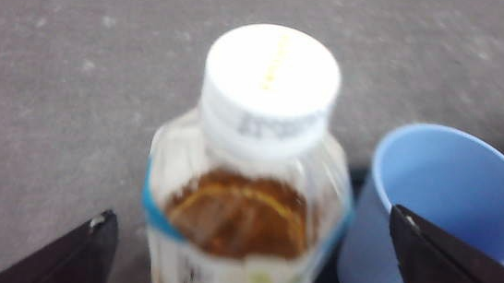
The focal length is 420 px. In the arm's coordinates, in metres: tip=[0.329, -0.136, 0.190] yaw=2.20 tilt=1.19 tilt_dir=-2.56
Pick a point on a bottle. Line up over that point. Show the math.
Bottle: at (248, 211)
Spot straight below the gripper: (258, 220)
Gap right in the image ≈ -0.004 m
Gap up in the image ≈ -0.002 m
Image right, in the arm's axes = (cos(yaw), sin(yaw)) = (cos(2.20), sin(2.20)) = (-0.589, 0.808)
Image up, in the arm's axes = (-sin(yaw), cos(yaw)) = (-0.808, -0.589)
Move = gap right × image right + gap up × image up = -0.004 × (-0.589, 0.808) + (-0.002) × (-0.808, -0.589) = (0.004, -0.002) m
Target = tip + move = (0.329, -0.136) + (0.004, -0.002) = (0.333, -0.138) m
Distance to move = √(0.004² + (-0.002)²) = 0.004 m
Lined up before moving (within 0.02 m)? 0.004 < 0.02, so yes
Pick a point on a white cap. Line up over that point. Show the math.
White cap: at (271, 78)
Spot straight below the gripper: (258, 220)
Gap right in the image ≈ -0.003 m
Gap up in the image ≈ 0.012 m
Image right, in the arm's axes = (cos(yaw), sin(yaw)) = (cos(2.20), sin(2.20)) = (-0.589, 0.808)
Image up, in the arm's axes = (-sin(yaw), cos(yaw)) = (-0.808, -0.589)
Move = gap right × image right + gap up × image up = -0.003 × (-0.589, 0.808) + 0.012 × (-0.808, -0.589) = (-0.008, -0.009) m
Target = tip + move = (0.329, -0.136) + (-0.008, -0.009) = (0.321, -0.145) m
Distance to move = √((-0.008)² + (-0.009)²) = 0.012 m
Lined up before moving (within 0.02 m)? 0.012 < 0.02, so yes
